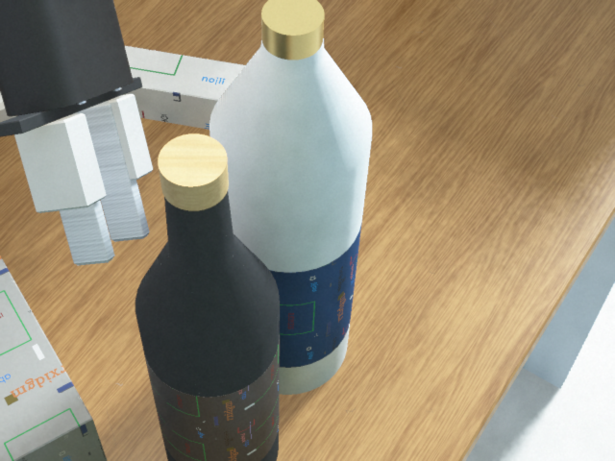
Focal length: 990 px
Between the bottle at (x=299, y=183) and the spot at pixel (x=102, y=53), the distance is 11.7 cm.
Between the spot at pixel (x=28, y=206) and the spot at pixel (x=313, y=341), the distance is 28.4 cm.
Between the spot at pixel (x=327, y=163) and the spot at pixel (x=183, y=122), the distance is 35.7 cm.
